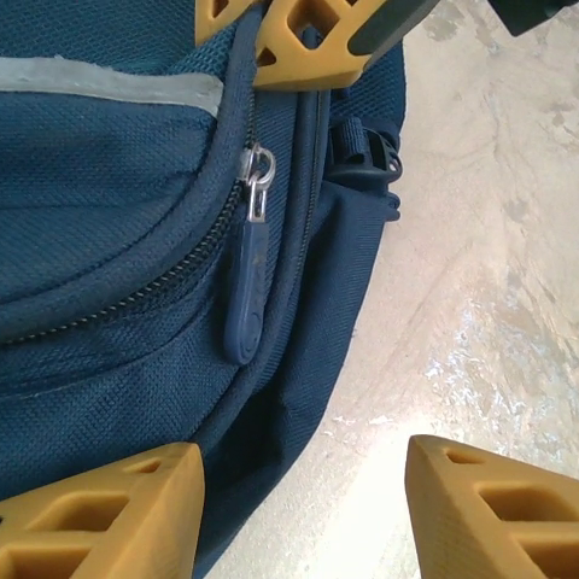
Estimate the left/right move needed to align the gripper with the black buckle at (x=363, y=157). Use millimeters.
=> 26 mm right
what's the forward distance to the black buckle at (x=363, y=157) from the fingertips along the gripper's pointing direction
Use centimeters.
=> 12.2 cm
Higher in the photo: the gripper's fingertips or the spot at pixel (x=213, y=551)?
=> the gripper's fingertips
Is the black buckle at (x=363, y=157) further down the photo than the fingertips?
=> no
